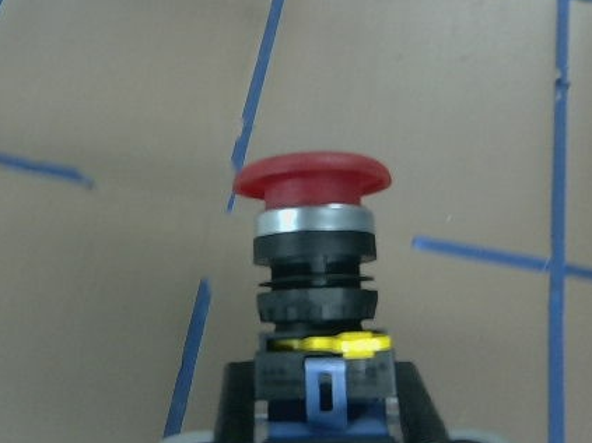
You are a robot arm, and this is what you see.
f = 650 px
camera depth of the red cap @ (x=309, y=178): 15cm.
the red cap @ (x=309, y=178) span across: 1cm.
